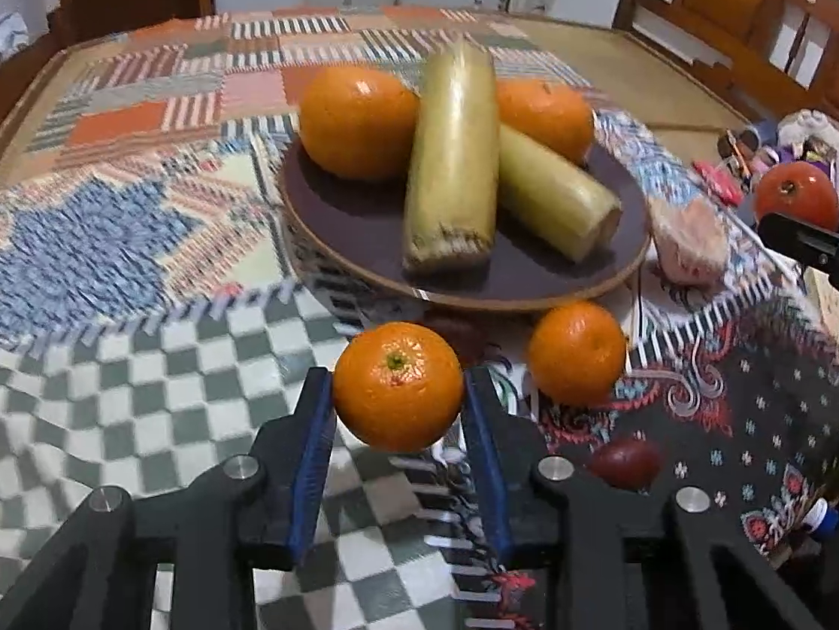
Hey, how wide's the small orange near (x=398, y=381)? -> 3.2cm
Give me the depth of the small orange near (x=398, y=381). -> 10.5cm
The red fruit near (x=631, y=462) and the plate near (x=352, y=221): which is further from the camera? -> the plate
